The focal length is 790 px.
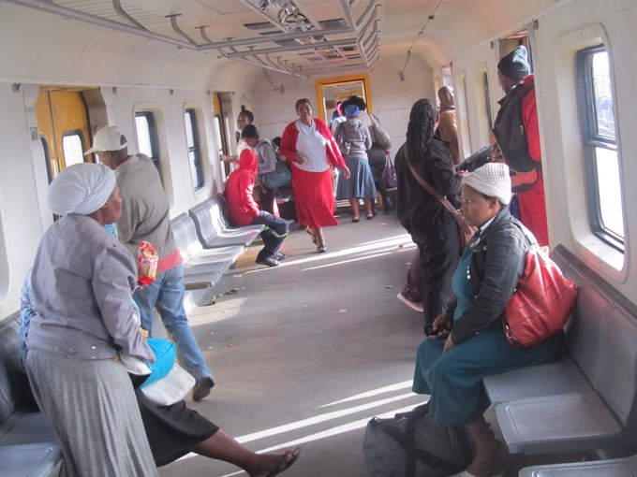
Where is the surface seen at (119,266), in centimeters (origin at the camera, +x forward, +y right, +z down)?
(362, -91, 13)

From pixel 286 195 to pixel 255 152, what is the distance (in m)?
3.44

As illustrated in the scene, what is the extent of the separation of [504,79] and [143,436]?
153 inches

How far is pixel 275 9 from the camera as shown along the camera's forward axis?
662 cm

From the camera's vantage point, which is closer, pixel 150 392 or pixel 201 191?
pixel 150 392

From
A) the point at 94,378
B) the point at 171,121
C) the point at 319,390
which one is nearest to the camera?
the point at 94,378

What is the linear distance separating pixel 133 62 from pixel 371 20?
2427mm

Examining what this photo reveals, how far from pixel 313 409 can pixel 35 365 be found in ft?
7.73

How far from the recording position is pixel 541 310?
13.0 feet

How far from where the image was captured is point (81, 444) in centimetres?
361

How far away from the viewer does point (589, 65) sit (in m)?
5.04

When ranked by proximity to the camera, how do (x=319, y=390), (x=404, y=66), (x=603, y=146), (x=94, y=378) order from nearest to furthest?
(x=94, y=378)
(x=603, y=146)
(x=319, y=390)
(x=404, y=66)

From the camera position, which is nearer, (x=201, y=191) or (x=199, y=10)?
(x=199, y=10)

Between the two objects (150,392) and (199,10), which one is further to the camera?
(199,10)

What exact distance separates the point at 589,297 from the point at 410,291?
3.29m

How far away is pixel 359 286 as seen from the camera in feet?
30.3

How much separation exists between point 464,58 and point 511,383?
7588 millimetres

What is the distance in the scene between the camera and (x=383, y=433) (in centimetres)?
427

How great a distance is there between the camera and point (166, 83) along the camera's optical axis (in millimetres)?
9516

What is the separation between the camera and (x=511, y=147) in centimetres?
607

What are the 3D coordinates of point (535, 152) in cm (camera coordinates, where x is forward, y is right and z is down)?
(605, 166, -66)

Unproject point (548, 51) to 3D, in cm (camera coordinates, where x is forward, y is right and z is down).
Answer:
(538, 156, -127)

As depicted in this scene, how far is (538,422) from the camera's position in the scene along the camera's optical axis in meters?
3.59
